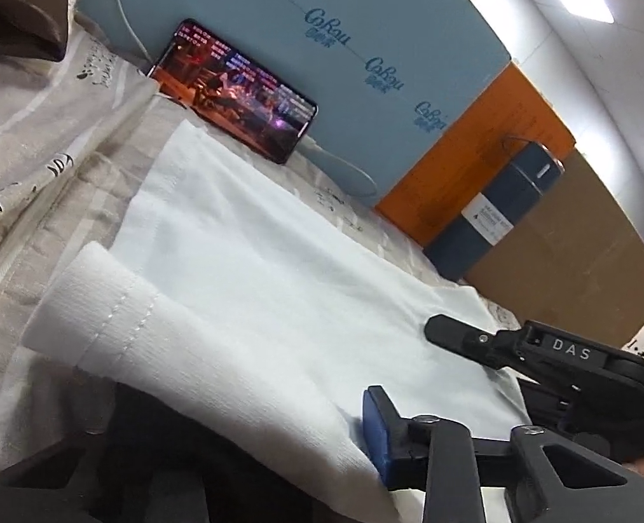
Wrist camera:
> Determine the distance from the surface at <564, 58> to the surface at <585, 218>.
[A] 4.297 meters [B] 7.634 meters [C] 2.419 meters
[A] 4.297 meters
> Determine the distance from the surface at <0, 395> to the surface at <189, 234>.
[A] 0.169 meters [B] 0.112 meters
[B] 0.112 meters
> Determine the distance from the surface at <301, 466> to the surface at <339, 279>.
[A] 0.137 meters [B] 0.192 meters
[A] 0.137 meters
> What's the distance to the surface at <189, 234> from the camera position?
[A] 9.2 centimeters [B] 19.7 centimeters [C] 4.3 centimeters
[B] 19.7 centimeters
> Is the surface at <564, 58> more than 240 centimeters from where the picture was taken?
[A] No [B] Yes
[B] Yes
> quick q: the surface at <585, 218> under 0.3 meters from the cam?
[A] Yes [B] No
[B] No
